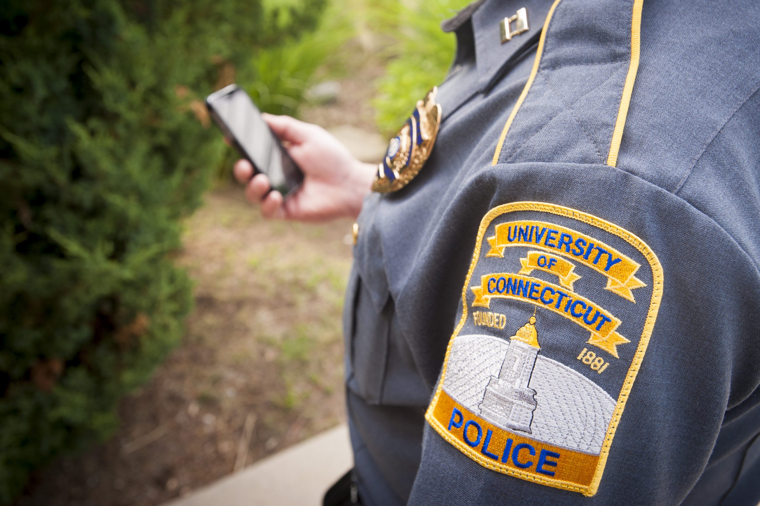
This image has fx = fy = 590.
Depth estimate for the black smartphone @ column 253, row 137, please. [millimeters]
542
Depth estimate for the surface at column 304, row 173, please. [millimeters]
568
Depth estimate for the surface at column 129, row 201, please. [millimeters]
660
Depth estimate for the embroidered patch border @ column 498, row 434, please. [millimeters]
240
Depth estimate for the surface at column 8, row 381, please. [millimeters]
638
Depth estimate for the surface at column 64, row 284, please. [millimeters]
629
